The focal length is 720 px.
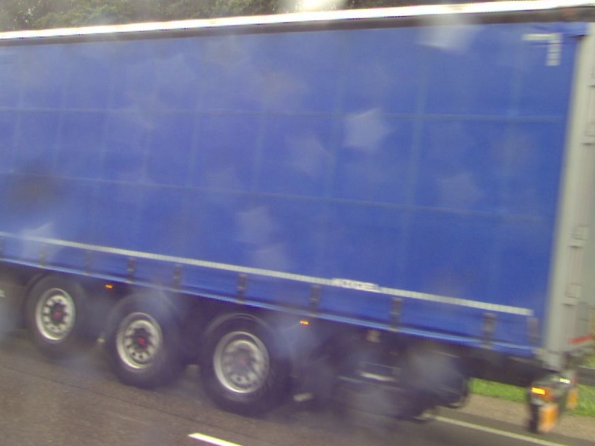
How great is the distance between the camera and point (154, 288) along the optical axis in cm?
770

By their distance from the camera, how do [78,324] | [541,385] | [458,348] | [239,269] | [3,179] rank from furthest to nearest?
[3,179] → [78,324] → [239,269] → [458,348] → [541,385]

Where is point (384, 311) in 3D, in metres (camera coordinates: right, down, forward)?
(0.76, 0.77, 6.59)

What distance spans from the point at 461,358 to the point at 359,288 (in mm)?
1073

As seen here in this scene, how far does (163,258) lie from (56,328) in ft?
6.30

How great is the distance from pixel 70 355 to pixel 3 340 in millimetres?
1047

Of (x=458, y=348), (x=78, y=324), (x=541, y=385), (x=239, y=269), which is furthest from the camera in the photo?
(x=78, y=324)

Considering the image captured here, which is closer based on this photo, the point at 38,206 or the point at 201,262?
the point at 201,262

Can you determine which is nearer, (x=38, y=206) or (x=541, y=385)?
(x=541, y=385)

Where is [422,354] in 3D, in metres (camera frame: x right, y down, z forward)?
(1.11, 1.15, 6.63)

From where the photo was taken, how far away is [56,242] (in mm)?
8361

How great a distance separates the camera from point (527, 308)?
6071 mm

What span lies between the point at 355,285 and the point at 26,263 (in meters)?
4.20

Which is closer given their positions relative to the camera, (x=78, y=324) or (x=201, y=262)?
(x=201, y=262)

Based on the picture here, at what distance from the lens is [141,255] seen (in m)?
7.79

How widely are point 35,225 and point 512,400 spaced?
5.72 meters

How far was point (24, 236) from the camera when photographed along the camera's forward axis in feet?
28.3

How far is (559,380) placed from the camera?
631cm

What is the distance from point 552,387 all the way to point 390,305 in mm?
1512

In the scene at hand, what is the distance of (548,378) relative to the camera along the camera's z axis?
20.8ft

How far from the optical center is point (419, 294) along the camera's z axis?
6504mm

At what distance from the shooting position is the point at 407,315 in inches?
257

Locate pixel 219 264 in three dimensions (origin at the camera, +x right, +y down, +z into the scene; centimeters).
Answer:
(-82, 42, 736)
